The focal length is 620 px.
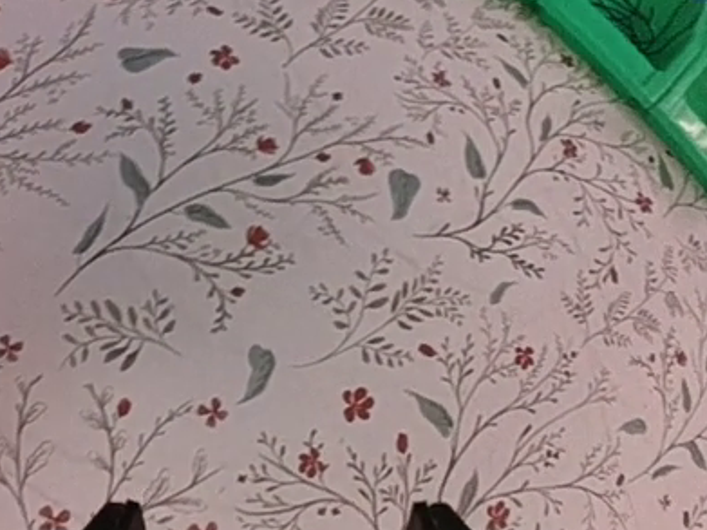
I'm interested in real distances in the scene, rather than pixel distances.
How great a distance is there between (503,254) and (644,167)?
0.588 ft

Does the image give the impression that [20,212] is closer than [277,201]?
Yes

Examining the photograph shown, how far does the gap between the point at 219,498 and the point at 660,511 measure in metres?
0.270

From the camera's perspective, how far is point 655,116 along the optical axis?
43.1 cm

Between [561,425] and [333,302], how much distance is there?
0.149 metres

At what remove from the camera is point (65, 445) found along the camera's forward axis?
0.748 ft

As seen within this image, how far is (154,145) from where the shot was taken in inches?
11.48

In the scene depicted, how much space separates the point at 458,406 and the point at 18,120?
10.37 inches

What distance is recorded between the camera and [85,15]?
30.2cm

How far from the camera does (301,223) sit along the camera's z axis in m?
0.308

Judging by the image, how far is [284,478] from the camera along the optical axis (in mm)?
260

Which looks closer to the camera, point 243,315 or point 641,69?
point 243,315

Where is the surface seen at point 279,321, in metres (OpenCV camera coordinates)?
(-0.034, 0.026, 0.285)

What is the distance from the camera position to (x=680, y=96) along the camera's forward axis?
0.420m

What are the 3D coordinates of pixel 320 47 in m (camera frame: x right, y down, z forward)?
(-0.018, -0.131, 0.357)

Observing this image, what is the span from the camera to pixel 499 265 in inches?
13.73

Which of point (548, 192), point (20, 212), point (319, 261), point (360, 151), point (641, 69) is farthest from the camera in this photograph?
point (641, 69)

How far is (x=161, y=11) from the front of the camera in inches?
12.71

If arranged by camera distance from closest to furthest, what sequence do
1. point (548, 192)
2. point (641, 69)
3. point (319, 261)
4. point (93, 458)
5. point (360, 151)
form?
point (93, 458) < point (319, 261) < point (360, 151) < point (548, 192) < point (641, 69)

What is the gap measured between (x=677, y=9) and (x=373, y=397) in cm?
43.6

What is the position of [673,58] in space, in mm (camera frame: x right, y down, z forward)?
(253, -153, 418)

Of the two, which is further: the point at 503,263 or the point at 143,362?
the point at 503,263

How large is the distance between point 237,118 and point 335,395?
0.151 m
